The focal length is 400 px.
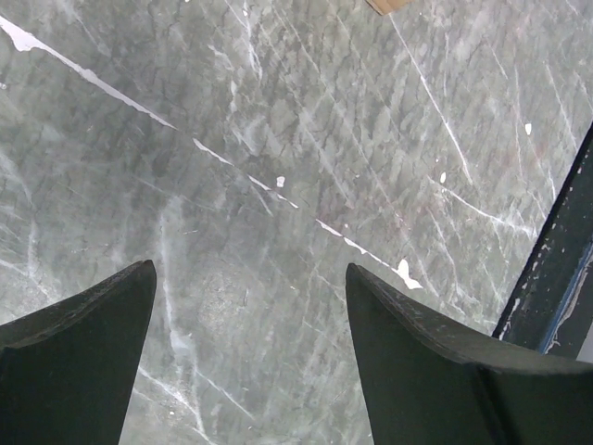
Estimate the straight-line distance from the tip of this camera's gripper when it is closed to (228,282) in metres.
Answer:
0.113

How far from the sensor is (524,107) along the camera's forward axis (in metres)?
0.363

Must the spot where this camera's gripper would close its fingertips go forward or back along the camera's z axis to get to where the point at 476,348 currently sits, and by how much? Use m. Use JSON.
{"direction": "back", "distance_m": 0.073}

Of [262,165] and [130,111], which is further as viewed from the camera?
[262,165]

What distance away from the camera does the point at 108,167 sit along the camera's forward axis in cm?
21.7

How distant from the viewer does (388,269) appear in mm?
314

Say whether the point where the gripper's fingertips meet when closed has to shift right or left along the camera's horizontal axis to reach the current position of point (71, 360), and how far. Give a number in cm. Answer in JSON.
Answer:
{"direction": "left", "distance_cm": 3.1}

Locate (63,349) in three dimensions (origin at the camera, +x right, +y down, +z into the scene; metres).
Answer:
(-0.048, 0.026, 0.078)

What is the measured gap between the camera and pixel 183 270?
242 mm

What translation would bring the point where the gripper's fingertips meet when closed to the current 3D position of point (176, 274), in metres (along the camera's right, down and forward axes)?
(-0.056, 0.014, 0.093)

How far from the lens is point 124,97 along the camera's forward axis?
0.711 feet

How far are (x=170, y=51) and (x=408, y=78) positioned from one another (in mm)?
173

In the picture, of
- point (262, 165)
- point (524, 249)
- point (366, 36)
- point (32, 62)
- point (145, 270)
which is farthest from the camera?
point (524, 249)

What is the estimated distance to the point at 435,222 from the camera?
0.331 metres

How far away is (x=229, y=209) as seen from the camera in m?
0.252

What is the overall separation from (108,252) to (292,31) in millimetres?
178

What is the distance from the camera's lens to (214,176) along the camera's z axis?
0.803 feet

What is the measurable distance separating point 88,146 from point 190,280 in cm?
9.8

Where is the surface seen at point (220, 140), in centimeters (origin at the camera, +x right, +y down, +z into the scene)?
(-4.7, -5.0, 24.4)

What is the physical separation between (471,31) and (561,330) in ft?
0.984

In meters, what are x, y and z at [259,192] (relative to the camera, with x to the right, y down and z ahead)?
(-0.024, -0.020, 0.259)

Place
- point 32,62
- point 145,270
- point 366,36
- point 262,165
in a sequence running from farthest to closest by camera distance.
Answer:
point 366,36, point 262,165, point 32,62, point 145,270

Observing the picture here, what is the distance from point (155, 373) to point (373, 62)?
10.04 inches

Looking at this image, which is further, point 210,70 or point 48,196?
point 210,70

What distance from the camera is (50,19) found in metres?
0.196

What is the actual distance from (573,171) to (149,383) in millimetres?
423

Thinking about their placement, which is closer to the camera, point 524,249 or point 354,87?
point 354,87
